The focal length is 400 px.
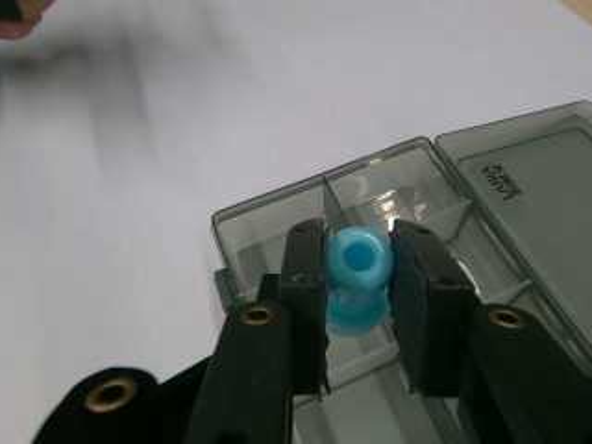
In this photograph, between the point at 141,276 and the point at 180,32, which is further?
the point at 180,32

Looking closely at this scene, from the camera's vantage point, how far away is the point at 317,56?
13.29 inches

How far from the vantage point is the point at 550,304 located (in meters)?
0.18

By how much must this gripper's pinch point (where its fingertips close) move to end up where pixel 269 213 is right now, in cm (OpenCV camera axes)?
(-3.0, -1.1, 11.6)

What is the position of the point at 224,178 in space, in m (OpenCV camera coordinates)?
(-0.049, -0.030, 0.281)

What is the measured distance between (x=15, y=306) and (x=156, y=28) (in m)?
0.27

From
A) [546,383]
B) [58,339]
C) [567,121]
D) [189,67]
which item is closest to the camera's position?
[546,383]

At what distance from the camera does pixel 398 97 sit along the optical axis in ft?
1.00

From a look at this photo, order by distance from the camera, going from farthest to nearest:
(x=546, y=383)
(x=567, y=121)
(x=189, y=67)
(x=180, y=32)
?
1. (x=180, y=32)
2. (x=189, y=67)
3. (x=567, y=121)
4. (x=546, y=383)

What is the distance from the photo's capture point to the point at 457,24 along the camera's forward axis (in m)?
0.34

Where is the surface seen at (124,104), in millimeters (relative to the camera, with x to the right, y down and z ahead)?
(-137, -94, 330)

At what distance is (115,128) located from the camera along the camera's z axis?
0.32 m

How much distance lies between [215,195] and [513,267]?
0.19 m

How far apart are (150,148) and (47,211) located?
3.19 inches

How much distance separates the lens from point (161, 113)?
1.049ft

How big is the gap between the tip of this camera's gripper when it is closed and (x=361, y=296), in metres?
0.02

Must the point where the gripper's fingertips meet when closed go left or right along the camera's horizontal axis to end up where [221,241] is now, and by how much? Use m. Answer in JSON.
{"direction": "left", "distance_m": 0.053}

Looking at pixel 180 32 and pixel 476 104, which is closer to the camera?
pixel 476 104

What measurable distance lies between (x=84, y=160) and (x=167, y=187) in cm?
7.4

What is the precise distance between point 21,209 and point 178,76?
0.16 meters

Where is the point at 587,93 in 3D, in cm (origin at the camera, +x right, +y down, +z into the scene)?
(21.8, -9.6, 28.7)

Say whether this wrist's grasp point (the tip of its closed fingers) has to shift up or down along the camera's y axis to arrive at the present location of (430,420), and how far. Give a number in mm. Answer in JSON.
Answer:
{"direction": "down", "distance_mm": 89}

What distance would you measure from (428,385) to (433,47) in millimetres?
325

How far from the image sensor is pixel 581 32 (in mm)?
322

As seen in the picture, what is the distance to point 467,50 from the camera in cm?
32.4

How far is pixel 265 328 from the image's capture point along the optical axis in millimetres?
65

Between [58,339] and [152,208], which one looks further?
[152,208]
